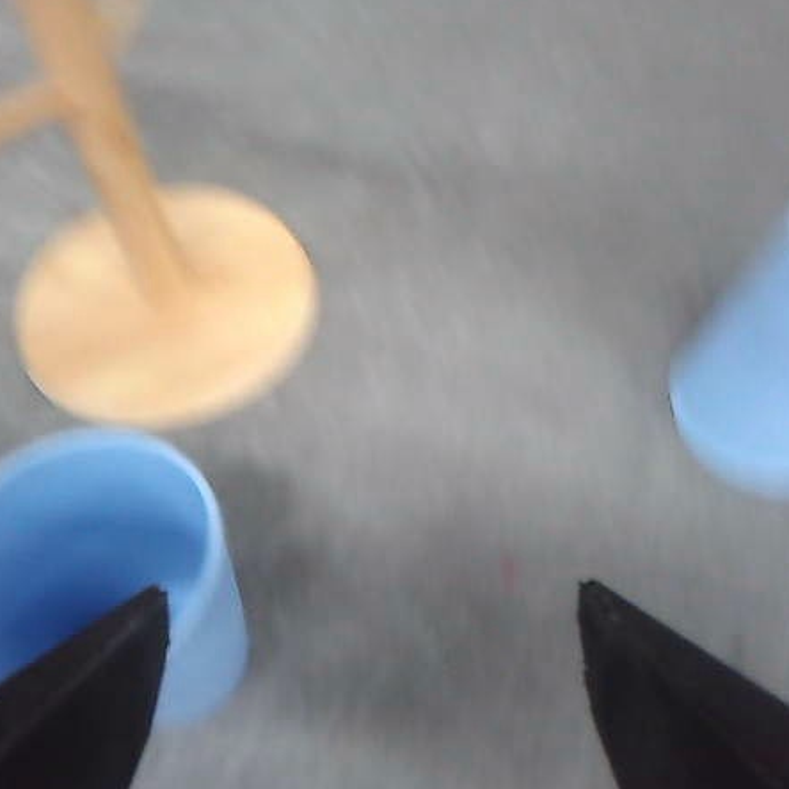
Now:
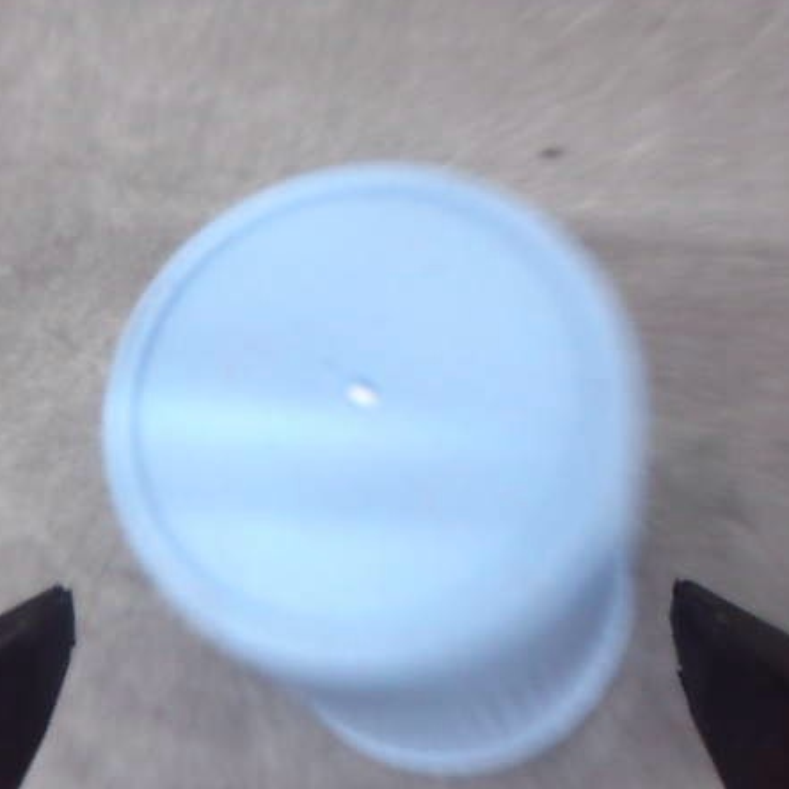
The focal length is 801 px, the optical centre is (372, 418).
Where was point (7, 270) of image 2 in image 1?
[520, 211]
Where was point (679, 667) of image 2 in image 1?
on the gripper
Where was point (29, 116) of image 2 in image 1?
[532, 143]
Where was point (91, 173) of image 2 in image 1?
[567, 176]
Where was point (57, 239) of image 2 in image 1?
[548, 202]
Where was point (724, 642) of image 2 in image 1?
on the gripper
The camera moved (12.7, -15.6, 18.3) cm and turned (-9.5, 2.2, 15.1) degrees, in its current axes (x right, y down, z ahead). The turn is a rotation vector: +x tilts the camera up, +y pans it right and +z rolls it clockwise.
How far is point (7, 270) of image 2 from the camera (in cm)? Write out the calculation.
Match in image 1: (520, 211)
Lens distortion: small
Without the rotation = (520, 211) rotated by (9.5, -2.2, -15.1) degrees = (417, 34)
Parallax in x = 417 − 7 = 410 px
Pixels from centre = 417 − 372 = 45 px
Depth = (focal length × move right − pixels from centre × move ahead) ÷ parallax = (801 × 12.7 − 45 × 18.3) ÷ 410 = (10172.7 − 823.5) ÷ 410 = 9349.2 ÷ 410 = 22.8 cm
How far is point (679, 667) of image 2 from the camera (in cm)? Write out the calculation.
Match in image 1: it moves with the camera, so can't triangulate
Depth ≈ 10.9 cm
